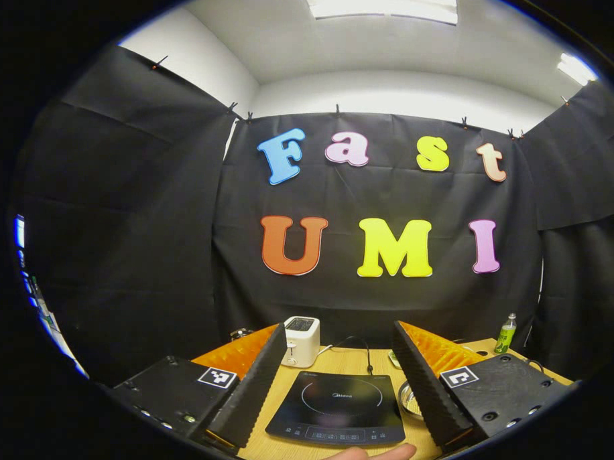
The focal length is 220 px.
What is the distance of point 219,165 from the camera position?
113.2cm

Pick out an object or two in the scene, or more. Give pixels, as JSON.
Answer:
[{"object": "cooktop", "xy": [338, 406]}]

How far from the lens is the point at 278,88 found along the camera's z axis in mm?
1905

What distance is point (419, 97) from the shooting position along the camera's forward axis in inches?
53.48

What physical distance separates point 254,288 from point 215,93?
199.3 cm

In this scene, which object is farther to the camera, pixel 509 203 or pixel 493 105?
pixel 493 105

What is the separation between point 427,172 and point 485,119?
106.1cm

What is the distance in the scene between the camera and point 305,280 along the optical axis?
96.3 centimetres

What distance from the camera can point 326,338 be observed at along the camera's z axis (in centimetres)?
87.8

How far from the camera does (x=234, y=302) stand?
100.2cm

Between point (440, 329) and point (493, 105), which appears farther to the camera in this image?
point (493, 105)

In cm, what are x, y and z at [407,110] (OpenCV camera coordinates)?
(63.9, -94.2, 112.2)

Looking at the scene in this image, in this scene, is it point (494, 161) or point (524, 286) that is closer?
point (524, 286)

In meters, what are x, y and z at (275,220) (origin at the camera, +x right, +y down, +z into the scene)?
(-0.155, -0.052, 1.047)

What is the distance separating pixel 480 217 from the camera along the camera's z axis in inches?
32.31

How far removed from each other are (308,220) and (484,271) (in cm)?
92.2

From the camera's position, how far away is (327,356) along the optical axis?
0.71 metres

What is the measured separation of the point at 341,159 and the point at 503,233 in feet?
3.22
